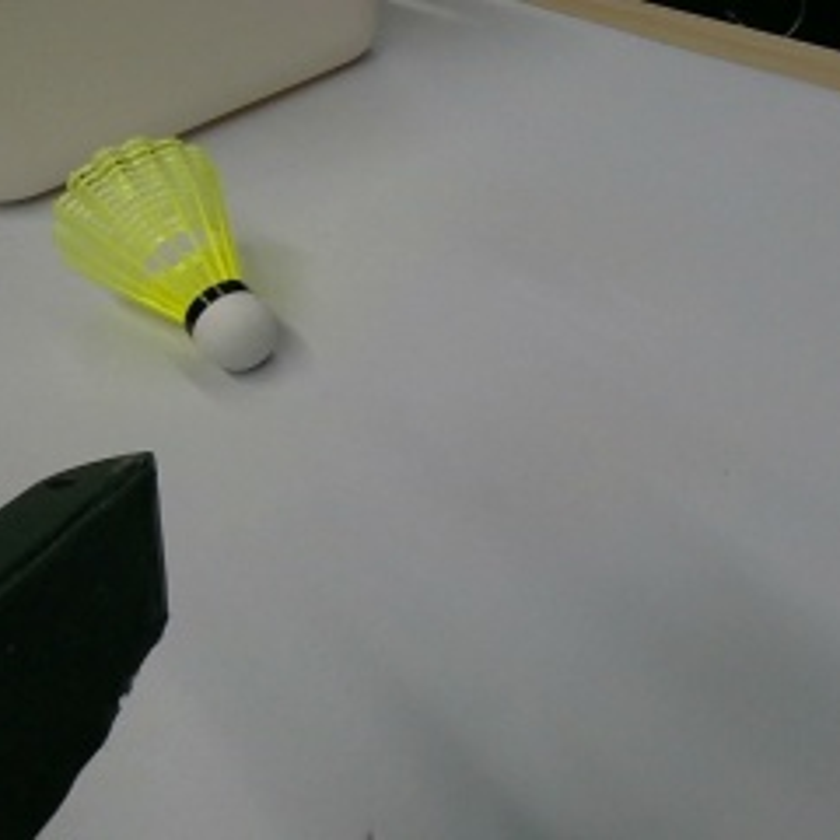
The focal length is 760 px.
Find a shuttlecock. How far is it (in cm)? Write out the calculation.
Pixel: (169, 246)
Endpoints: (143, 306), (219, 188)
Size in pixels = √((219 - 143)² + (306 - 188)²) = 140 px
True size ≈ 5.0 cm
Depth = focal length × true size / size in pixels = 760 × 5.0 / 140 = 27.1 cm
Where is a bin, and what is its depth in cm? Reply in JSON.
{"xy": [92, 82], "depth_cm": 33.9}
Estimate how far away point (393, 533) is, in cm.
21.3
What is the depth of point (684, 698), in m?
0.173
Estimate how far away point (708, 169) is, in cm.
33.1
